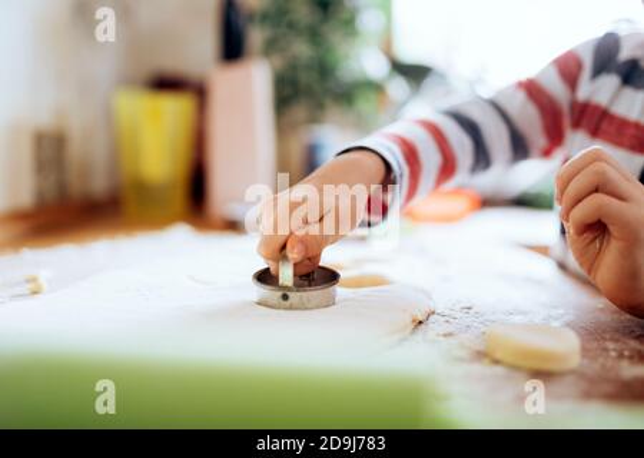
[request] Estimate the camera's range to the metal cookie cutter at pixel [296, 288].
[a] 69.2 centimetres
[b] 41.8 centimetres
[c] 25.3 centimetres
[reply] a
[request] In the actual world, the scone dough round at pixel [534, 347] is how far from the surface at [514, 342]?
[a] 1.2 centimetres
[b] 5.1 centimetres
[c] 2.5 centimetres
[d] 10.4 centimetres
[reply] a
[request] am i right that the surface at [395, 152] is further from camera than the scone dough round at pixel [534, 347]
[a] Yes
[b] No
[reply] a
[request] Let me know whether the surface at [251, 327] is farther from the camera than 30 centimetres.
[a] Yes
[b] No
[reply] a
